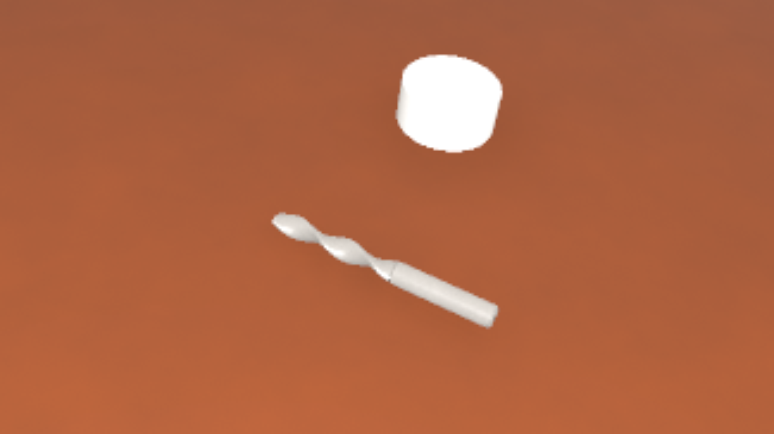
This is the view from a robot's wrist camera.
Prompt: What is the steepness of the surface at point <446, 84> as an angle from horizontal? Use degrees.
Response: 0°

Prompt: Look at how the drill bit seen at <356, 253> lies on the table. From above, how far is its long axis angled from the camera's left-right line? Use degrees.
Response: 27°

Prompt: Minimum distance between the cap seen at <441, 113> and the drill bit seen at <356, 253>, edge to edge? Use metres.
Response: 0.082 metres

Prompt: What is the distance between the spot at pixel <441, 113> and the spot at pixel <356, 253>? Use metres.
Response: 0.091 metres

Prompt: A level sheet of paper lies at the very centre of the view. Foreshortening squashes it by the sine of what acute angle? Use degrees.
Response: 43°

